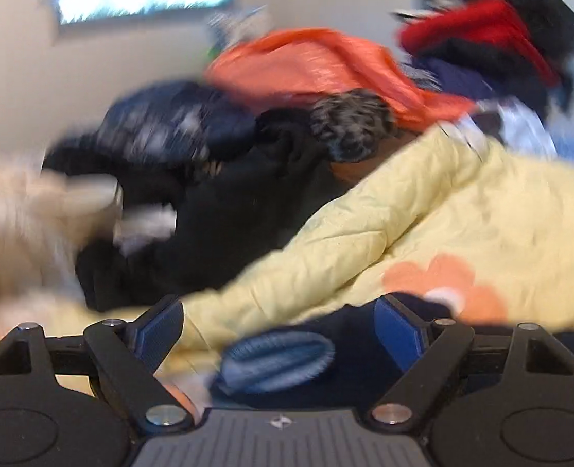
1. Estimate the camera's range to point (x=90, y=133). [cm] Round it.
51 cm
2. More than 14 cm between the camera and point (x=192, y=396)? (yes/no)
Yes
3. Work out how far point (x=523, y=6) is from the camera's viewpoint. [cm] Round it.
116 cm
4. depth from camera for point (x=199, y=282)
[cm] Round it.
29 cm
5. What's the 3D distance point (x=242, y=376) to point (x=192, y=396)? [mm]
37 mm
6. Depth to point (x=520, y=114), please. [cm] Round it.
53 cm
